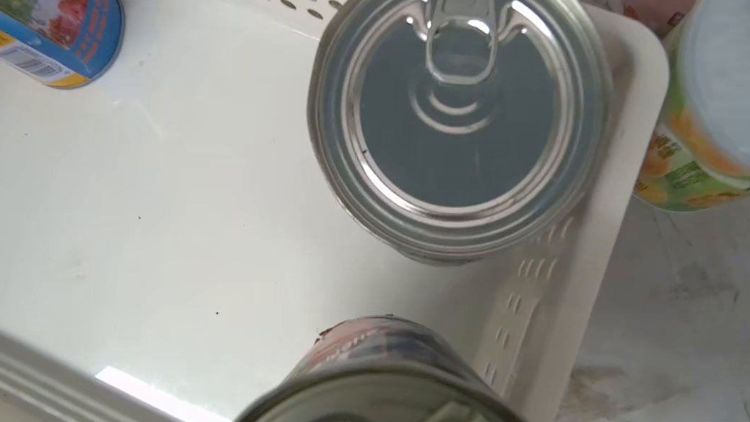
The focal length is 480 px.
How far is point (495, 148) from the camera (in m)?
0.14
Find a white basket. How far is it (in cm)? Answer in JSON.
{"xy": [123, 225], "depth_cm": 25.9}
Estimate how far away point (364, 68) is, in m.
0.14
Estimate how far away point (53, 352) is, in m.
0.26
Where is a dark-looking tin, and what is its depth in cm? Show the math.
Pixel: (461, 74)
Edge pixels: (326, 176), (592, 24)
Apparent size = sqrt((592 - 326)**2 + (176 - 24)**2) = 306 px
True size ~ 8.5 cm
Distance = focal length * true size / apparent size = 480 * 8.5 / 306 = 13.3 cm
